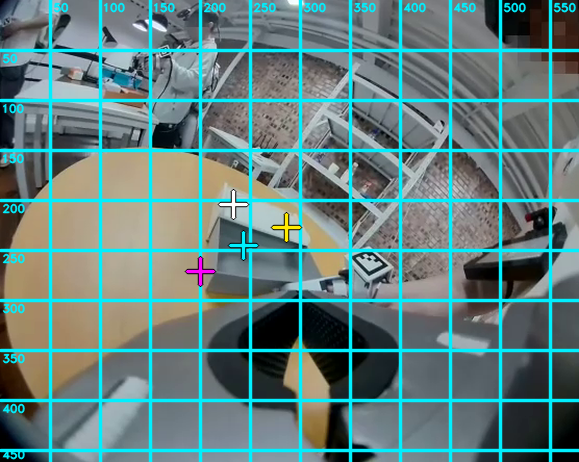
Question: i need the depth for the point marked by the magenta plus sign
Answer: 227 millimeters.

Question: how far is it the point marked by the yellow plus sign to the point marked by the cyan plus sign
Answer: 123 millimeters.

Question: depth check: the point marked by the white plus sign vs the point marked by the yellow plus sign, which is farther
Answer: The point marked by the yellow plus sign.

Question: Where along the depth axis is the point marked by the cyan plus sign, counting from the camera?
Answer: 339 millimeters.

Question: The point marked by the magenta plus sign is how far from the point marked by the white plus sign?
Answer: 149 millimeters.

